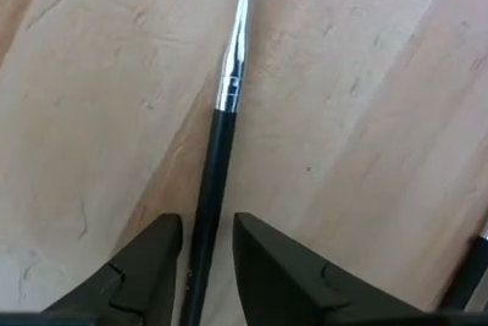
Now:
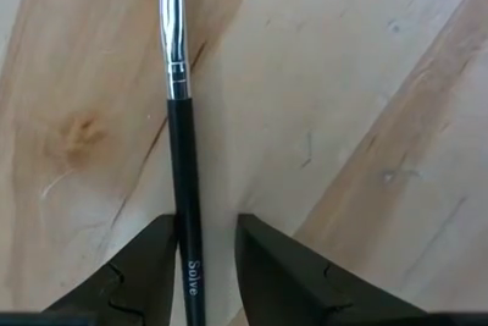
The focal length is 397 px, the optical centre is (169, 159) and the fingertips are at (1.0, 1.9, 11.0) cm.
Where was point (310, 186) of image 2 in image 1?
[91, 255]
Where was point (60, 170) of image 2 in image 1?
out of view
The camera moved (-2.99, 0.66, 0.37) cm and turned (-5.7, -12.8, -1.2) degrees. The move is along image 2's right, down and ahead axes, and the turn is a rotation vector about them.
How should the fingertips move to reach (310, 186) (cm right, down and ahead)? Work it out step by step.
Match in image 1: (91, 255)
Lens distortion: small
Without the rotation = (91, 255) rotated by (5.7, 12.8, 1.2) degrees = (180, 212)
Disparity in x = 180 - 310 = -130 px
Pixels from centre = 180 - 169 = 11 px
Depth = (focal length × move right - pixels from centre × move ahead) / disparity = (397 × (-2.99) - 11 × 0.37) / (-130) = (-1187.03 - 4.07) / (-130) = -1191.1 / (-130) = 9.2 cm
Right of the camera = (x - centre x) × depth / focal length = (310 - 169) × 9.2 / 397 = 3.3 cm
Down from the camera = (y - centre y) × depth / focal length = (186 - 159) × 9.2 / 397 = 0.6 cm
Offset = (right, down, depth) - fingertips = (3.3, 0.6, 9.2) - (1.0, 1.9, 11.0) = (2.3, -1.3, -1.8) cm
Would the fingertips close on that exact spot? no
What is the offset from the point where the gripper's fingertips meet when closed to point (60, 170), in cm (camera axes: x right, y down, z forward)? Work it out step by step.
Match in image 1: out of view, so can't triangulate
Depth ≈ 9.1 cm
Right of the camera = (x - centre x) × depth / focal length = (60 - 169) × 9.1 / 397 = -2.5 cm
Down from the camera = (y - centre y) × depth / focal length = (170 - 159) × 9.1 / 397 = 0.3 cm
Offset = (right, down, depth) - fingertips = (-2.5, 0.3, 9.1) - (1.0, 1.9, 11.0) = (-3.5, -1.6, -1.9) cm
Would the fingertips close on that exact spot? no
